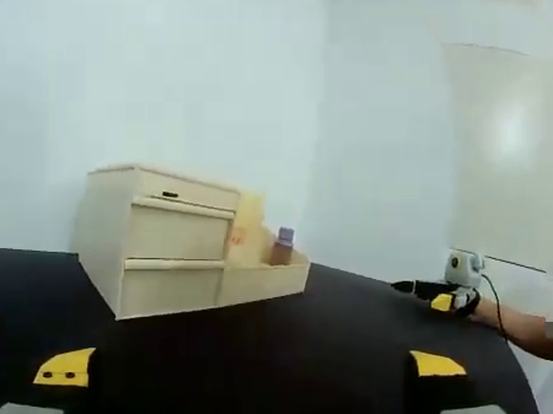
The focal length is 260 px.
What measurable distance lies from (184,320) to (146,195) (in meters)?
0.132

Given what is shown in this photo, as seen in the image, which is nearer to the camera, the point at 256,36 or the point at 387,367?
the point at 387,367

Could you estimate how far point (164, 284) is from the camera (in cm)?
23.5

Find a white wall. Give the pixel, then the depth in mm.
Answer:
(96,55), 338 mm

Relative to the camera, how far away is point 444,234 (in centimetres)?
67.6

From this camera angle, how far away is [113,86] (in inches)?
15.02

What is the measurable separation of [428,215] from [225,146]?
0.626 meters

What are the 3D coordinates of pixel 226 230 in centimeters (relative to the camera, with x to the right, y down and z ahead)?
(-5.7, 2.7, 29.6)

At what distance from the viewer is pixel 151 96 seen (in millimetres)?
450

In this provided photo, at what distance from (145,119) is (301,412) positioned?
1.716ft

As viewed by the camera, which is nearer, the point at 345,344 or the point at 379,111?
the point at 345,344

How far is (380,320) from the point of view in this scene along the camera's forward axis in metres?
0.358

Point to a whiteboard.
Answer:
[520,154]

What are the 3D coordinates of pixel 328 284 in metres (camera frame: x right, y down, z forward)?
(0.124, 0.176, 0.577)

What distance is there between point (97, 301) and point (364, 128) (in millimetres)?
904

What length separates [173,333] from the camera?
0.203 metres

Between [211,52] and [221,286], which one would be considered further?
[211,52]

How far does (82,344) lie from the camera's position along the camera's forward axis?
0.134 meters

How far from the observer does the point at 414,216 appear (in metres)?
0.735
